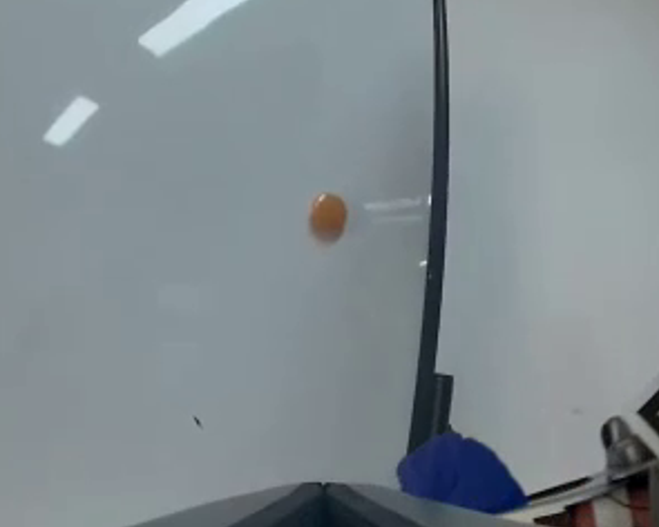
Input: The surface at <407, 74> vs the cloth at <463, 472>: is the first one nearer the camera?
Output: no
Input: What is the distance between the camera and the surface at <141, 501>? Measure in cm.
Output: About 18.6cm from the camera.
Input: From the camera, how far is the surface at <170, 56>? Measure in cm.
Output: About 24.8cm from the camera.
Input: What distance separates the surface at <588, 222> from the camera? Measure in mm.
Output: Depth: 645mm.
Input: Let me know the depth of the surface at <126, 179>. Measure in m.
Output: It's about 0.221m away.
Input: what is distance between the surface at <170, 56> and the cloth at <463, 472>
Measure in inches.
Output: 15.0in or so.
